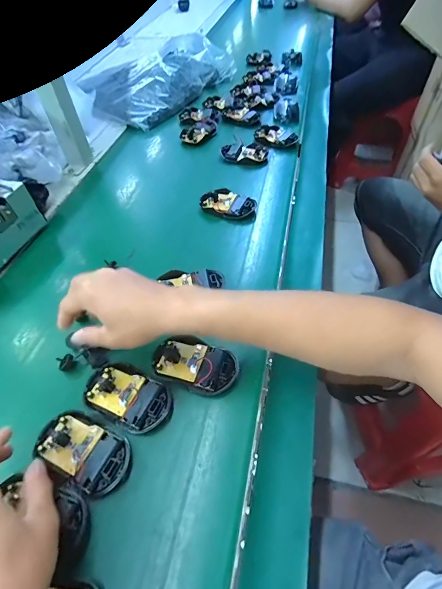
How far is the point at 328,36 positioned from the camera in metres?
1.109

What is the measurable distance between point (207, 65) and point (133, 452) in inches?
37.27

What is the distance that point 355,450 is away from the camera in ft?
3.195

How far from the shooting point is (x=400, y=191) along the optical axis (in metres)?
0.795

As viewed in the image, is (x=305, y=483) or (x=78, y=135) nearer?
(x=305, y=483)

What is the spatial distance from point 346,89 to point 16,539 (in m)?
2.180

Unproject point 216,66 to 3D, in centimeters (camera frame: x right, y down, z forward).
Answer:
(-1.3, -61.8, 88.1)

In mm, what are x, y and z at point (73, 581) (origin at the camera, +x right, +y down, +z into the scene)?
(-113, 220, 249)

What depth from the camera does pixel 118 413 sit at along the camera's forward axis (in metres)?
0.337

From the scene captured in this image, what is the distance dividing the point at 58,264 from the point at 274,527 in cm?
48.2

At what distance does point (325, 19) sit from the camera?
1329 mm

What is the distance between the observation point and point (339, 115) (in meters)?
1.874

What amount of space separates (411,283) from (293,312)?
0.454 m

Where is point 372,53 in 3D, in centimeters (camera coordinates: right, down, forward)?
(75.7, -120.3, 162.6)

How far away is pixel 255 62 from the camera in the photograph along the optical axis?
3.240 ft

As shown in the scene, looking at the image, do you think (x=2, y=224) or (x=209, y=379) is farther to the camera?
(x=2, y=224)

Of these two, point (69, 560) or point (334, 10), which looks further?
point (334, 10)

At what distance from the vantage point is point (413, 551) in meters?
0.428

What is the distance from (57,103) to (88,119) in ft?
0.695

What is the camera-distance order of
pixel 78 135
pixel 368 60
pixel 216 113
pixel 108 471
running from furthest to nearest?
1. pixel 368 60
2. pixel 216 113
3. pixel 78 135
4. pixel 108 471

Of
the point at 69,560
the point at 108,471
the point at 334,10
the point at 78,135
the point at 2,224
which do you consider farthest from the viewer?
the point at 334,10

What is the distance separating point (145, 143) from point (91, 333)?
22.03 inches

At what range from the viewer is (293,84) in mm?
852
